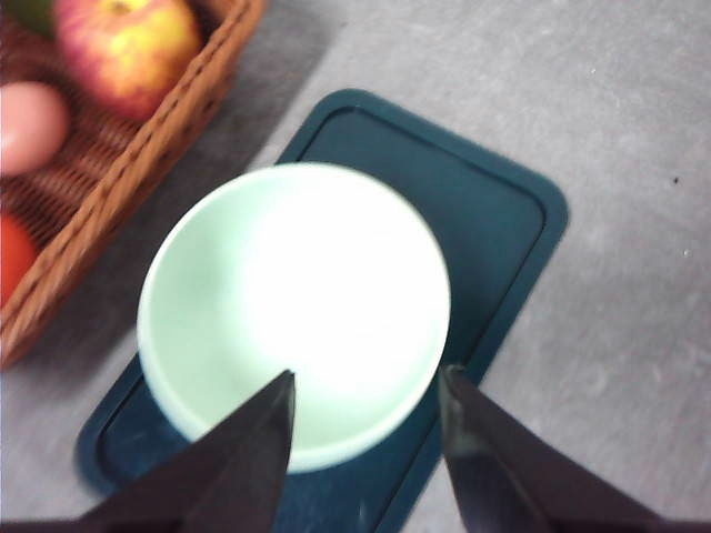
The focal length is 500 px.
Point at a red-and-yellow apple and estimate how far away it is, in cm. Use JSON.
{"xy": [127, 49], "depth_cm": 24.6}
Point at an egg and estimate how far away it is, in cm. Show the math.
Location: (36, 111)
Edge pixels: (34, 82), (34, 169)
Size in the image = 169 - 82 = 87 px
Real size ≈ 4.8 cm
Distance from the camera = focal length × real size / size in the image = 500 × 4.8 / 87 = 27.6 cm
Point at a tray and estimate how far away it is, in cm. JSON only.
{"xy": [497, 217], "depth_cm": 28.1}
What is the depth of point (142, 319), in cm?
21.2
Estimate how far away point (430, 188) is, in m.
0.29
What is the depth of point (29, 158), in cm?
27.9
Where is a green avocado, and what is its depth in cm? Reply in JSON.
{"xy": [40, 16], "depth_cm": 28.6}
